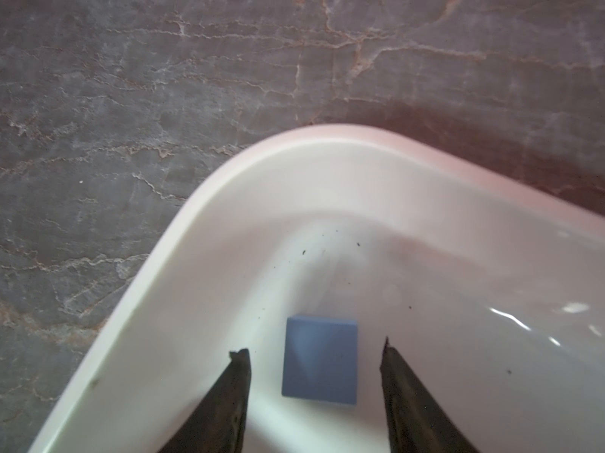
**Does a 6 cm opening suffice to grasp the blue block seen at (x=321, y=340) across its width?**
Yes

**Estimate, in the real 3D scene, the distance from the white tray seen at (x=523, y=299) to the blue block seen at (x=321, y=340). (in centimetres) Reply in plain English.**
The Euclidean distance from the white tray seen at (x=523, y=299) to the blue block seen at (x=321, y=340) measures 8.1 cm.

